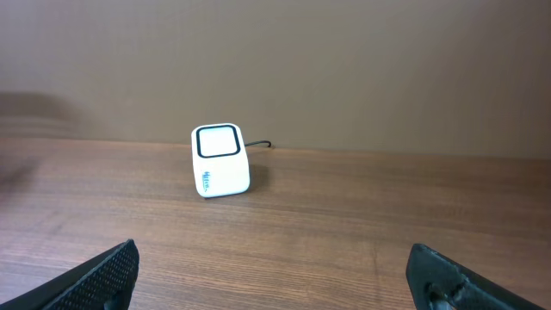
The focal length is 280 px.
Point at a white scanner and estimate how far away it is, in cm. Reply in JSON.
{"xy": [220, 162], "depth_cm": 46.3}
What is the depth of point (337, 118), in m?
0.605
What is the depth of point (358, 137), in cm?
61.8
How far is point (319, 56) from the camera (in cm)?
55.4
